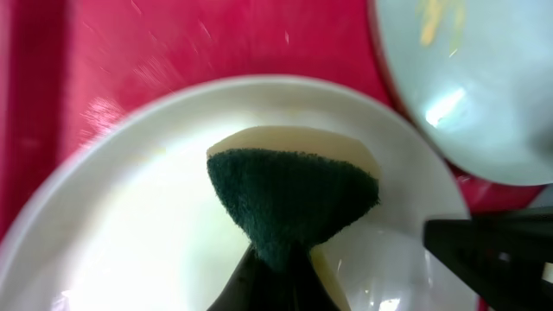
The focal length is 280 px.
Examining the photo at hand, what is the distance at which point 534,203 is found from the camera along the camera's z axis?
15.8cm

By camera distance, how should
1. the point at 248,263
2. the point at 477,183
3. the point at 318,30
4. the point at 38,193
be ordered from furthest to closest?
the point at 477,183, the point at 318,30, the point at 38,193, the point at 248,263

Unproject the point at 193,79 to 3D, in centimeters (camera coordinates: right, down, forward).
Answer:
(-3.4, -3.1, 11.5)

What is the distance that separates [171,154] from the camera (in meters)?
0.112

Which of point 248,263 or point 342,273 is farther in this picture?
point 342,273

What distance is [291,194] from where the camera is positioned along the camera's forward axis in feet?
0.284

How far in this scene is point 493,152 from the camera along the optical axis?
149 millimetres

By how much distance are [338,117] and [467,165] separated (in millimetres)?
73

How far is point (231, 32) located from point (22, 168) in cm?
9.2

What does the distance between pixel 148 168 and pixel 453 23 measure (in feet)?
0.513

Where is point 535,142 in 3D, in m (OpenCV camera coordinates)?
(0.143, -0.008, 0.154)

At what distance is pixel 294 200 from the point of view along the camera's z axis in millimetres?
86

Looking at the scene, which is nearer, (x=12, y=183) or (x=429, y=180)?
(x=12, y=183)

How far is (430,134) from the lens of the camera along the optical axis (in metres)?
0.138

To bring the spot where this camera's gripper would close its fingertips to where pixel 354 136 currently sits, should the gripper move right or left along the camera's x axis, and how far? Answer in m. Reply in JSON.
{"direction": "right", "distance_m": 0.036}

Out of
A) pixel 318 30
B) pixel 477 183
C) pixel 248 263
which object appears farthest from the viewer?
pixel 477 183

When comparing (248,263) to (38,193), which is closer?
(248,263)

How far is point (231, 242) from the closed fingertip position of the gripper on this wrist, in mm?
34

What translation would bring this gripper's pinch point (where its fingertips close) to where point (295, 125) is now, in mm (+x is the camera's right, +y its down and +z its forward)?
(9, -47, 26)

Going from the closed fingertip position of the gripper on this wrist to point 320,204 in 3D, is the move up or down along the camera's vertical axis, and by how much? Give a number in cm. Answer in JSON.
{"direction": "up", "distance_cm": 1.9}

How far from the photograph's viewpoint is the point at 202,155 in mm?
116

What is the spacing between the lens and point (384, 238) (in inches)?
5.48

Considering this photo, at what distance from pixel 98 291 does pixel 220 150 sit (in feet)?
0.246

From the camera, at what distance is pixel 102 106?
108 millimetres

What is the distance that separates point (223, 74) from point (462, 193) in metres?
0.137

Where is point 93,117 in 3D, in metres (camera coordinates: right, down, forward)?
(-0.071, -0.015, 0.108)

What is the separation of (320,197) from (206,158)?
52 mm
